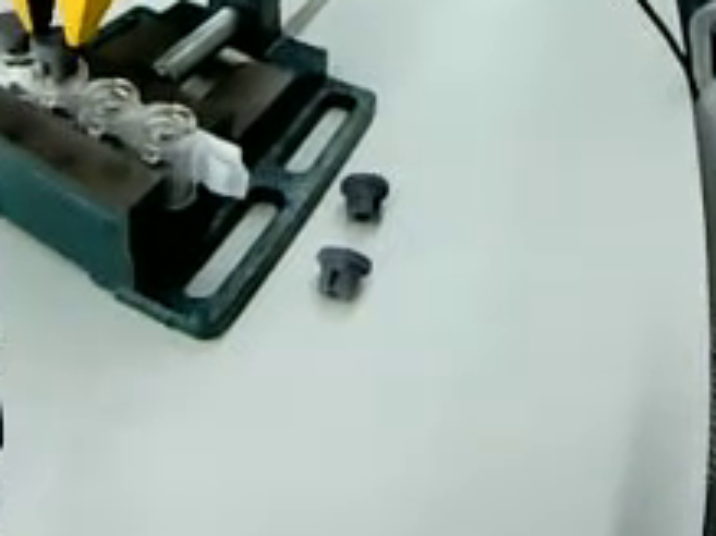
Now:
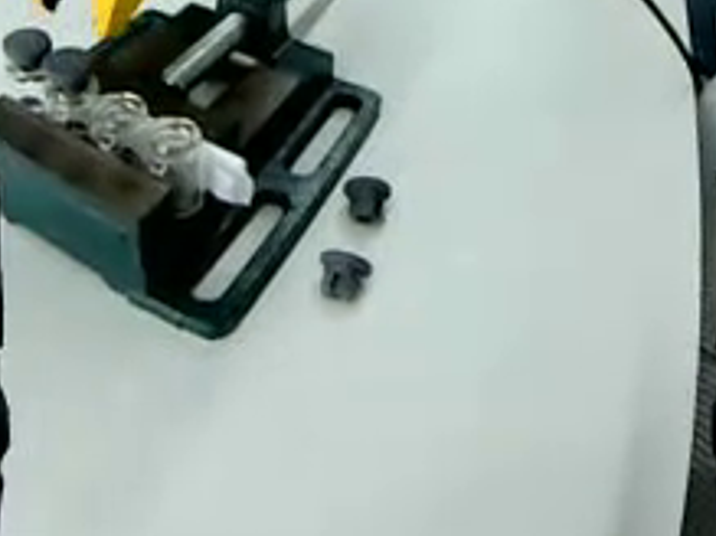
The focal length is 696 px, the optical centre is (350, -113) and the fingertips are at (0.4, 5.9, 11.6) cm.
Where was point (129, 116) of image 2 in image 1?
[119, 102]
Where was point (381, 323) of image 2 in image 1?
[380, 321]
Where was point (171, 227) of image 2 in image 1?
[162, 219]
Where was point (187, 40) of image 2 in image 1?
[178, 34]
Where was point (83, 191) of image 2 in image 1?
[70, 177]
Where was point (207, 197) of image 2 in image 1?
[200, 190]
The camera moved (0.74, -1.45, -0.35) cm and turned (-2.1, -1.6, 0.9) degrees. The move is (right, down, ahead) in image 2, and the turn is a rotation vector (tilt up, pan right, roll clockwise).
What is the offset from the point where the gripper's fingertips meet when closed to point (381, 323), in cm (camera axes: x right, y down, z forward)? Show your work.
In image 1: (380, 321)
Lens distortion: too large to triangulate
Depth ≈ 20.8 cm
Right of the camera ≈ 1.1 cm
Down from the camera ≈ 15.3 cm
From the fingertips = (right, down, depth) − fingertips = (1.1, 15.3, 20.8) − (0.4, 5.9, 11.6) = (0.7, 9.4, 9.2) cm
Would closing now pinch that exact spot? no
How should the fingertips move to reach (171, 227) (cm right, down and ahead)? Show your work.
In image 1: (162, 219)
Lens distortion: too large to triangulate
Depth ≈ 20.4 cm
Right of the camera ≈ -5.9 cm
Down from the camera ≈ 11.2 cm
From the fingertips = (right, down, depth) − fingertips = (-5.9, 11.2, 20.4) − (0.4, 5.9, 11.6) = (-6.3, 5.3, 8.8) cm
Would closing now pinch that exact spot? no
